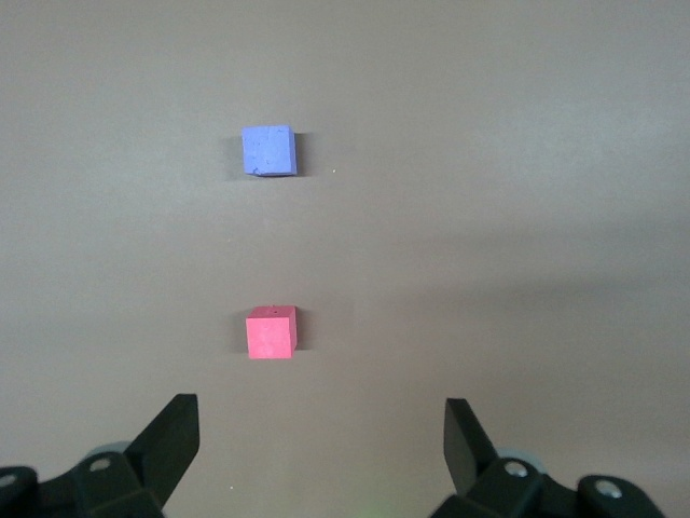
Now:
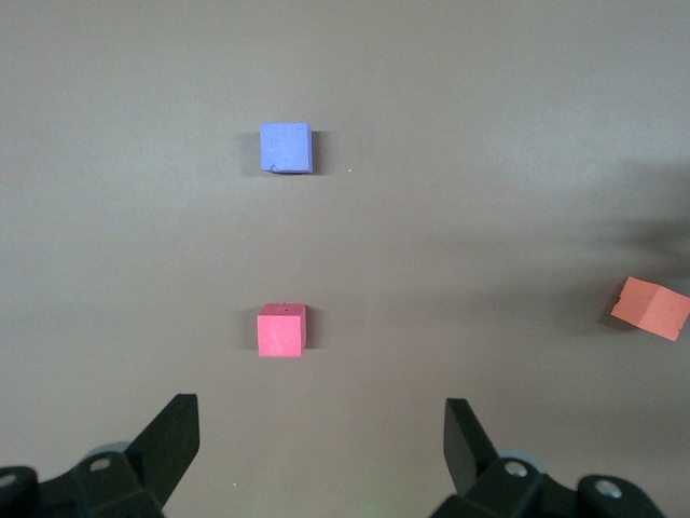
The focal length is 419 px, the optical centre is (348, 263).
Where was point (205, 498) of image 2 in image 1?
[202, 502]
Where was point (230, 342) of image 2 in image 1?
[221, 346]
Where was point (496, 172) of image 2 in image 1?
[480, 167]
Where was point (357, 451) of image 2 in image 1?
[352, 451]
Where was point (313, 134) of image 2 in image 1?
[295, 136]
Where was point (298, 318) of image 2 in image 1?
[287, 320]
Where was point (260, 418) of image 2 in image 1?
[254, 421]
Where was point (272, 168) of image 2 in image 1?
[255, 172]
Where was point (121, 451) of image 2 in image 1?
on the gripper
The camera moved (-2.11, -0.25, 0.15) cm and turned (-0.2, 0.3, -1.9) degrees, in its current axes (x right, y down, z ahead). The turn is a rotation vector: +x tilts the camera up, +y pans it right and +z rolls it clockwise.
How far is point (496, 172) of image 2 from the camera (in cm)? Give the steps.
Match in image 1: (480, 167)
Lens distortion: small
With the camera's turn undone = (480, 167) rotated by (0.2, -0.3, 1.9) degrees = (481, 170)
Disparity in x = 481 - 496 = -15 px
Pixels from centre = 481 - 348 = 133 px
Depth = (focal length * move right - pixels from centre * move ahead) / disparity = (419 * (-2.11) - 133 * 0.15) / (-15) = (-884.09 - 19.95) / (-15) = -904.04 / (-15) = 60.3 cm
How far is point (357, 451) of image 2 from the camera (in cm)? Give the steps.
Match in image 1: (352, 451)
Lens distortion: small
With the camera's turn undone = (352, 451) rotated by (0.2, -0.3, 1.9) degrees = (344, 449)
Disparity in x = 344 - 357 = -13 px
Pixels from centre = 344 - 348 = -4 px
Depth = (focal length * move right - pixels from centre * move ahead) / disparity = (419 * (-2.11) - (-4) * 0.15) / (-13) = (-884.09 - (-0.6)) / (-13) = -883.49 / (-13) = 68.0 cm
